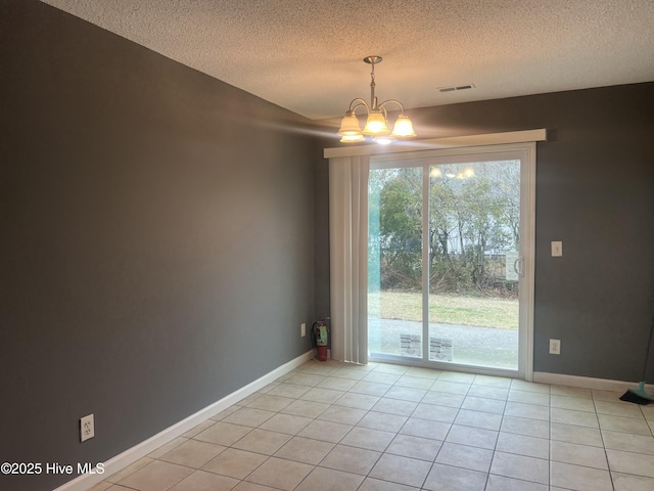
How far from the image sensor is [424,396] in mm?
3697

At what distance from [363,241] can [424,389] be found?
1440 millimetres

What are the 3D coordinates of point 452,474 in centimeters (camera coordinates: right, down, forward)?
(67, 122, 255)

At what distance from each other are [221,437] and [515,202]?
2.94 m

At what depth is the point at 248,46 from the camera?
9.11 feet

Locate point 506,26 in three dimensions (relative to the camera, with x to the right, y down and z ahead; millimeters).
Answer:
(944, -1154, 2514)

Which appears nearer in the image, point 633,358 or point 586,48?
point 586,48

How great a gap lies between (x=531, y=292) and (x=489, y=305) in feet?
1.24

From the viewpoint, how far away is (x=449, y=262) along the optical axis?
4.32 metres

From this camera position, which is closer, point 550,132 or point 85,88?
point 85,88

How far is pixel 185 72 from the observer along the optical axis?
310 centimetres

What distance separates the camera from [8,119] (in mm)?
2086

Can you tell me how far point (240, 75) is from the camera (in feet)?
10.8

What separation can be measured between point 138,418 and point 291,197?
7.48 feet

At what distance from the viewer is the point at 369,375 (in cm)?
420

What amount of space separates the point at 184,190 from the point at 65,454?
161 cm

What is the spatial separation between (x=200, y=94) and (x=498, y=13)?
1.92 meters

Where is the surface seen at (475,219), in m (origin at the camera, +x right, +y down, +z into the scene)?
(1.31, -0.23, 4.21)

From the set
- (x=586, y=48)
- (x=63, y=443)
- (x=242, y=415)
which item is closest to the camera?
(x=63, y=443)

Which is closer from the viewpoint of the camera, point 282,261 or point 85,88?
point 85,88

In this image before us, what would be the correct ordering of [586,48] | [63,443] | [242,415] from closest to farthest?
[63,443] → [586,48] → [242,415]

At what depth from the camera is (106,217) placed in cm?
254

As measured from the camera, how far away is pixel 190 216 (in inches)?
124
